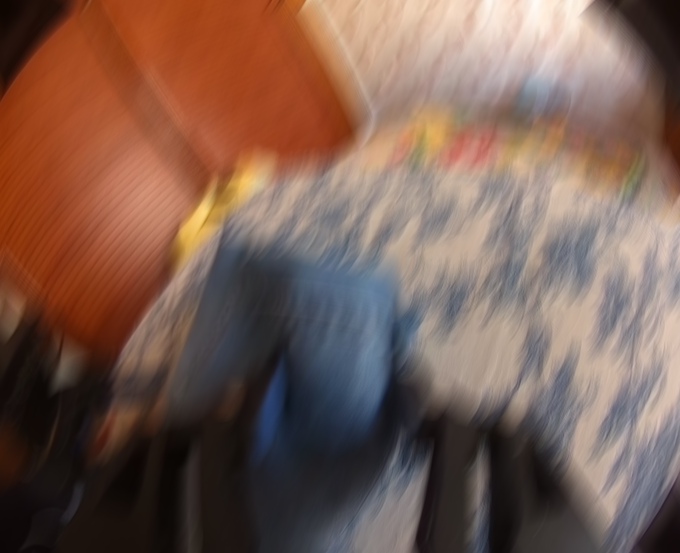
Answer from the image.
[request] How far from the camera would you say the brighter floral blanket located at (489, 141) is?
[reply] 0.726 meters.
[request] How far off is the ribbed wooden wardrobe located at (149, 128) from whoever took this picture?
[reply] 0.553 meters.
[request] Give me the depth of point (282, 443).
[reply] 0.094 meters.
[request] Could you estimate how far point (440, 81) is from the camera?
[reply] 1.289 meters.
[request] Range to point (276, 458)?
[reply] 0.092 meters.
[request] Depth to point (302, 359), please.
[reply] 0.095 meters.
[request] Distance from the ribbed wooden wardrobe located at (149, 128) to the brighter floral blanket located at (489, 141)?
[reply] 1.147 meters.
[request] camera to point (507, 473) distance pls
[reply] 0.043 meters.
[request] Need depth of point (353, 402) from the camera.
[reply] 0.088 meters.
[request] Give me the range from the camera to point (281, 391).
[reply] 0.092 meters.
